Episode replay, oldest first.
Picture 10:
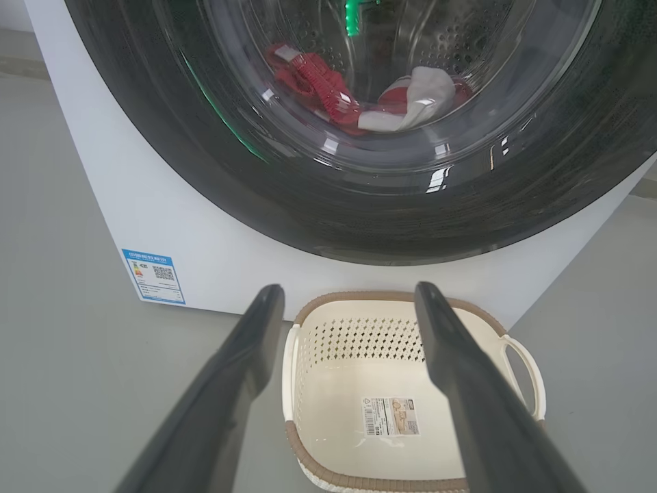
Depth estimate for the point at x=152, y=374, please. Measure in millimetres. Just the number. 462
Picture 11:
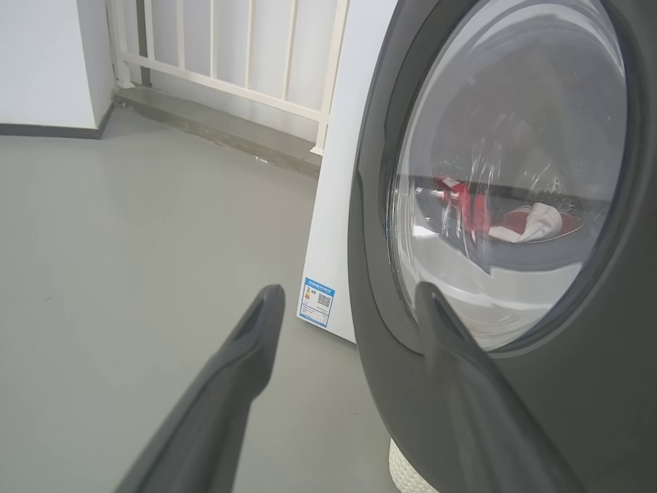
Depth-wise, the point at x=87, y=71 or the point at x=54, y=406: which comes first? point at x=54, y=406
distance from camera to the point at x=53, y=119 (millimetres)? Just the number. 1229
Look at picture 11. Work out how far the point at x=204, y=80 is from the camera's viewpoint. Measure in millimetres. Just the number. 1374
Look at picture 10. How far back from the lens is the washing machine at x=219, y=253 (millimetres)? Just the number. 438
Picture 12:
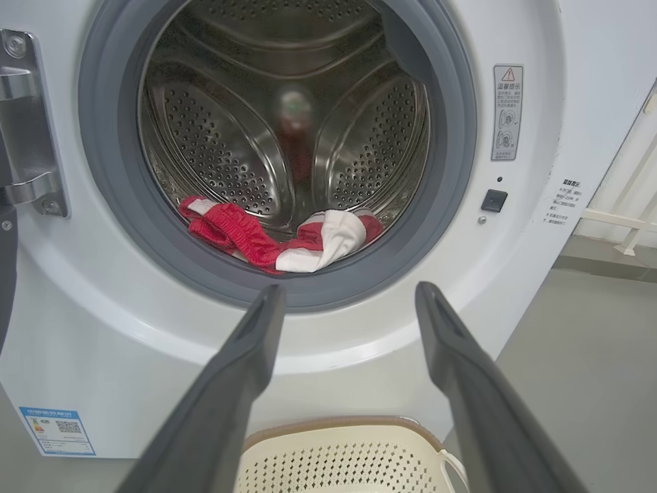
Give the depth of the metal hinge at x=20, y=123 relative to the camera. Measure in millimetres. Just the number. 243
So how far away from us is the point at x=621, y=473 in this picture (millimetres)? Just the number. 614
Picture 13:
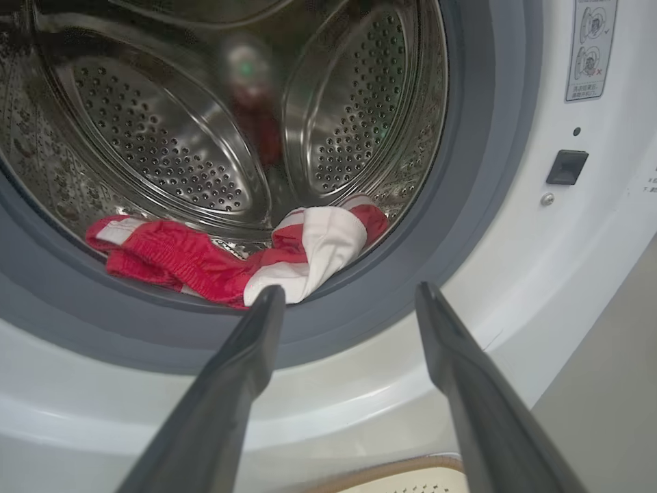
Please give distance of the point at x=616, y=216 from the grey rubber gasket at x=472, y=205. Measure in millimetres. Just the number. 96
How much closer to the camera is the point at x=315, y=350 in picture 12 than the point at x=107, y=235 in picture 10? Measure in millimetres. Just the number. 207
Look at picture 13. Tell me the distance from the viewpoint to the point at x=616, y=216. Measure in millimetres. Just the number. 204
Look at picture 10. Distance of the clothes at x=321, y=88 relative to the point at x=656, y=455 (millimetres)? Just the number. 783
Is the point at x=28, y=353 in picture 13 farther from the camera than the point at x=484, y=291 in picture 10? no
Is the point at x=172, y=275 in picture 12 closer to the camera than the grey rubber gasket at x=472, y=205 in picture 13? no
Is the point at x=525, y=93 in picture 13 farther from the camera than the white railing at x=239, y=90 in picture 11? no
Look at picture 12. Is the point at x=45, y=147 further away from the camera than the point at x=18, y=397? no
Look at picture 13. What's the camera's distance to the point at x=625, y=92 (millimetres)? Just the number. 174
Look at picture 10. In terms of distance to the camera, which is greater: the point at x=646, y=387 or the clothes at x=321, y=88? point at x=646, y=387
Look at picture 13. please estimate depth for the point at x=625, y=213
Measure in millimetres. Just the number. 203
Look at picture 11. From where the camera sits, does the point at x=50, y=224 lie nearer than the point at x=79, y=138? yes
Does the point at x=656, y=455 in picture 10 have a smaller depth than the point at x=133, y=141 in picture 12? no
